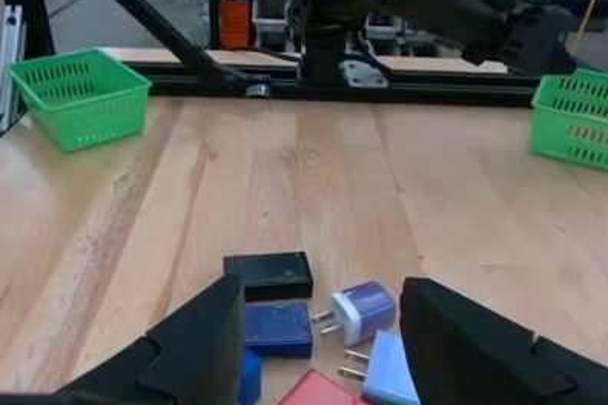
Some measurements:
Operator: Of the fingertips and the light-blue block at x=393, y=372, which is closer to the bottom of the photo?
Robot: The light-blue block at x=393, y=372.
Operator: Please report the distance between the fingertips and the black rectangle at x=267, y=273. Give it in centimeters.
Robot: 24 centimeters.
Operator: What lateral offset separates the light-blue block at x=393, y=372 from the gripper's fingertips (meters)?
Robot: 0.05 meters to the right.
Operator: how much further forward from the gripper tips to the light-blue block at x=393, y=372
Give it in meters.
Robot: 0.13 meters.
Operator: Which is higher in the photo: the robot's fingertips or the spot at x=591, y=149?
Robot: The spot at x=591, y=149.
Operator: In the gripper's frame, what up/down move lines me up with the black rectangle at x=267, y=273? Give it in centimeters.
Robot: 11 centimeters down.
